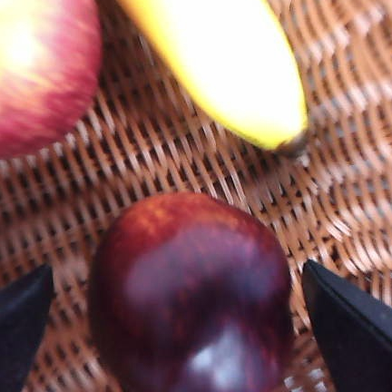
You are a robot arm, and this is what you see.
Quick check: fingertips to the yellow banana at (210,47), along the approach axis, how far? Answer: 2.1 centimeters.
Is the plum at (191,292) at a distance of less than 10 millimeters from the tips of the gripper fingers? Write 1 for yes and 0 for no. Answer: 0
